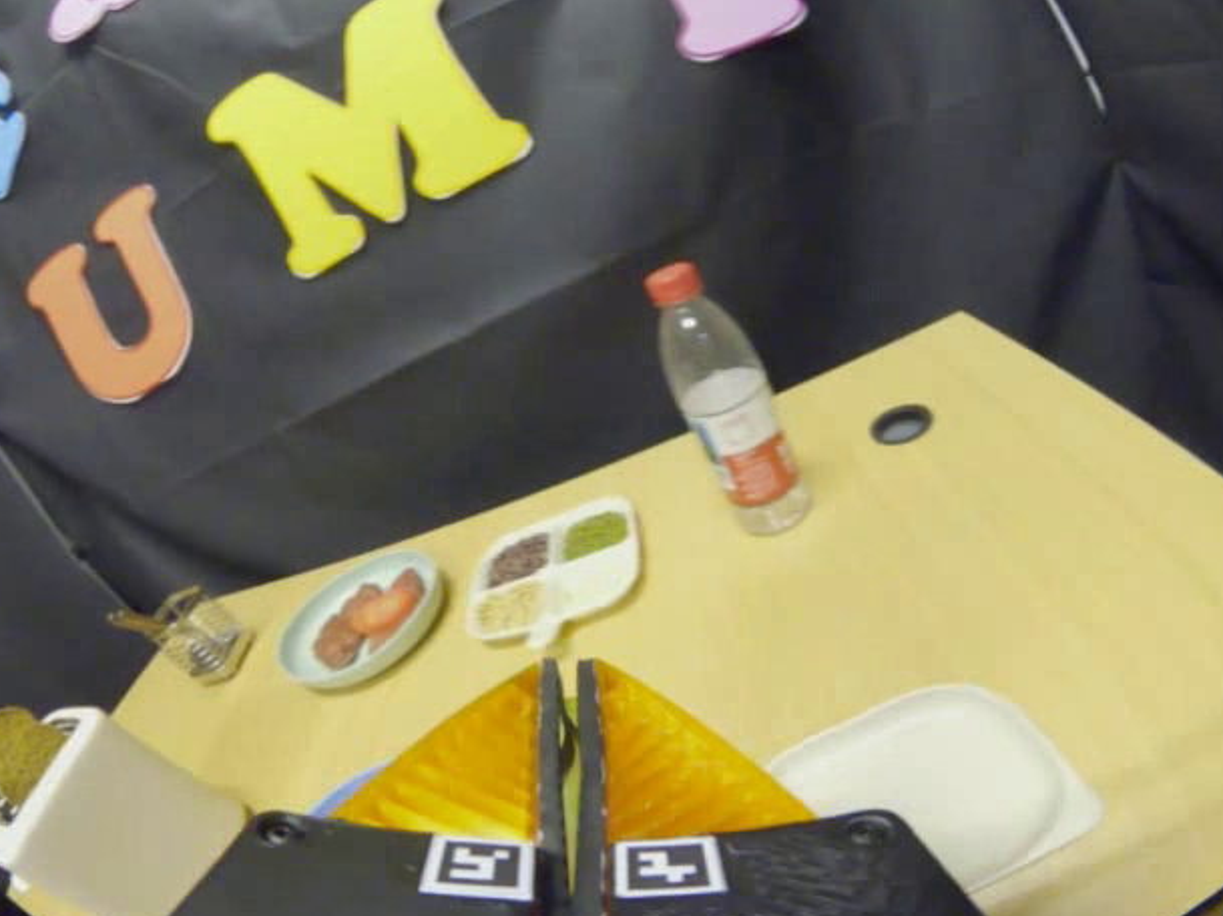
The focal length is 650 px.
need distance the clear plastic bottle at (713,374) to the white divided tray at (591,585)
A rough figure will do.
9 inches
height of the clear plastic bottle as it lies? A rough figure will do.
9 inches
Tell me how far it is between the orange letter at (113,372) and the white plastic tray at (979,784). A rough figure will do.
44 inches
